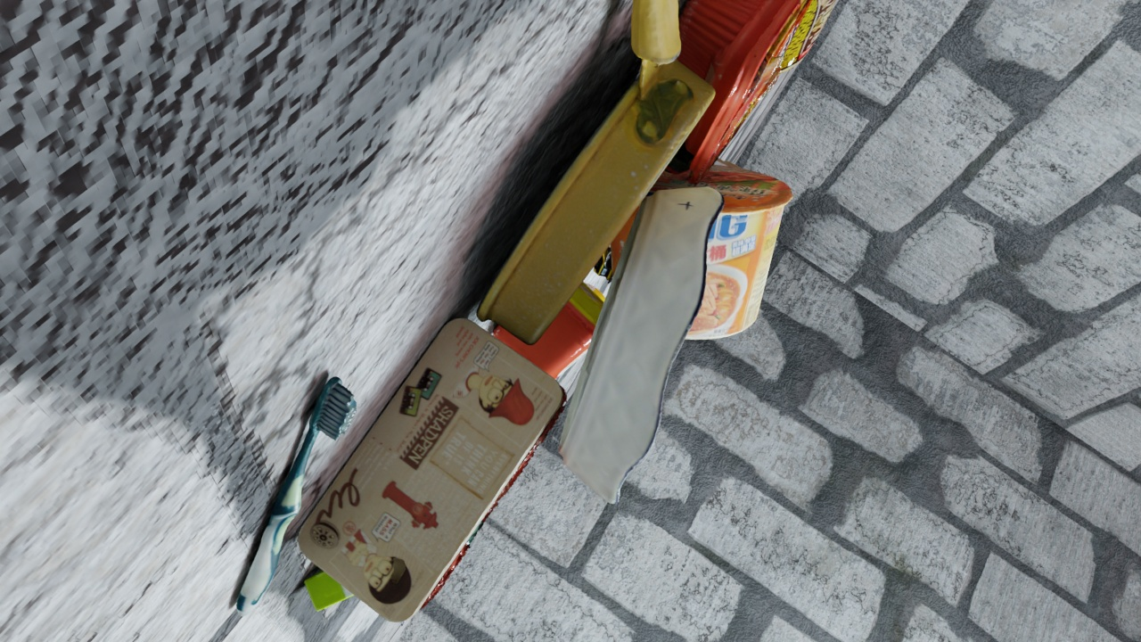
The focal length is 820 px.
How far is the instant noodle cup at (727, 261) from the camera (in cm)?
67.1
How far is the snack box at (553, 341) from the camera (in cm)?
65.7
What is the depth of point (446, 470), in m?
0.469
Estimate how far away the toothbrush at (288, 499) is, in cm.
39.9
